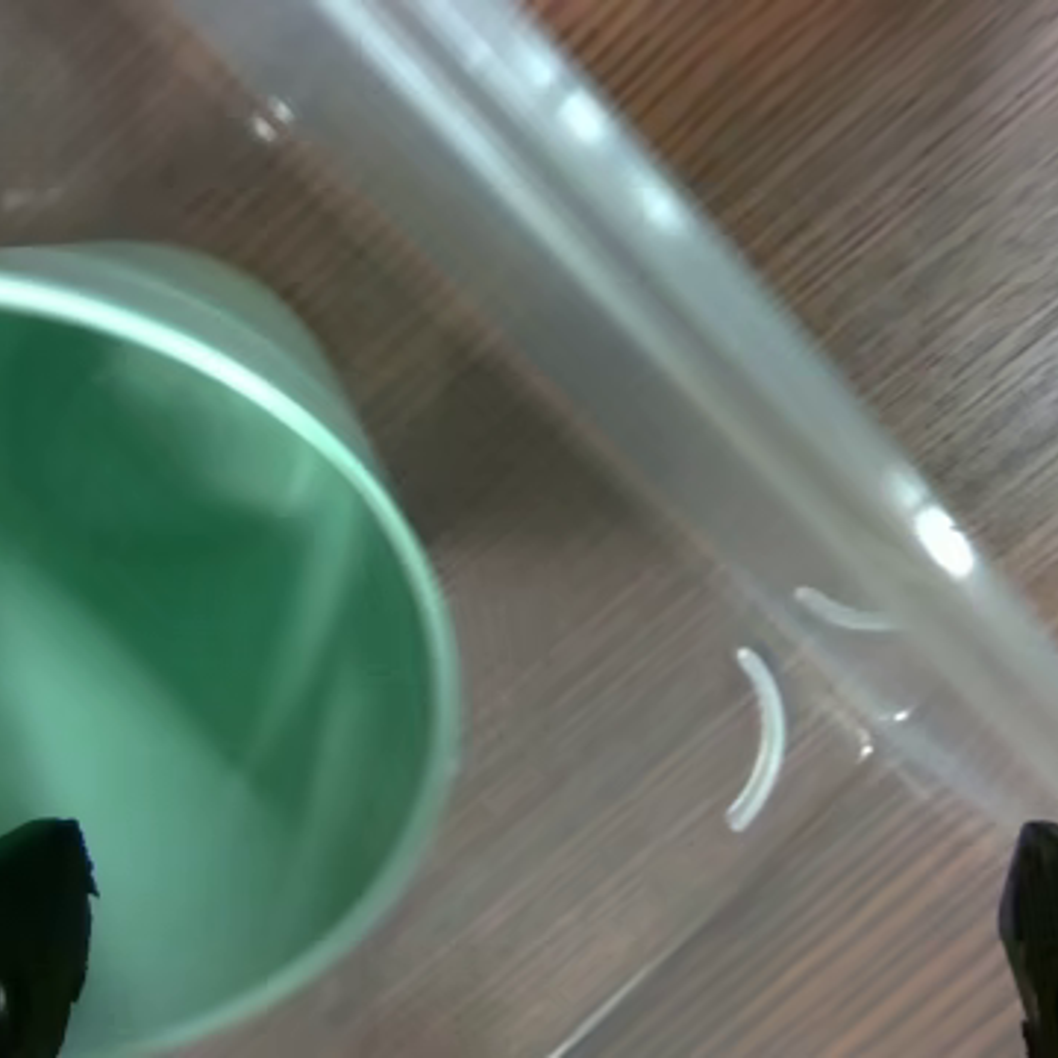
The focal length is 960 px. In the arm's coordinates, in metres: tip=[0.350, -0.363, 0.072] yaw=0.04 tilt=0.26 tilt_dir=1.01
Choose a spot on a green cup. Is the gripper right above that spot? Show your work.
Green cup: pixel (95, 586)
Spot straight below the gripper: (482, 614)
Error right in the image ~ -0.063 m
Error up in the image ~ 0.011 m
Image right, in the arm's axes = (cos(yaw), sin(yaw)) = (cos(0.04), sin(0.04)) = (0.999, 0.040)
Image up, in the arm's axes = (-sin(yaw), cos(yaw)) = (-0.040, 0.999)
Move = error right * image right + error up * image up = -0.063 * (0.999, 0.040) + 0.011 * (-0.040, 0.999) = (-0.063, 0.008) m
New position = tip + move = (0.350, -0.363) + (-0.063, 0.008) = (0.287, -0.355) m
Length of the move = sqrt((-0.063)**2 + 0.008**2) = 0.064 m
Lined up (within 0.02 m)? 0.064 >= 0.02, so no
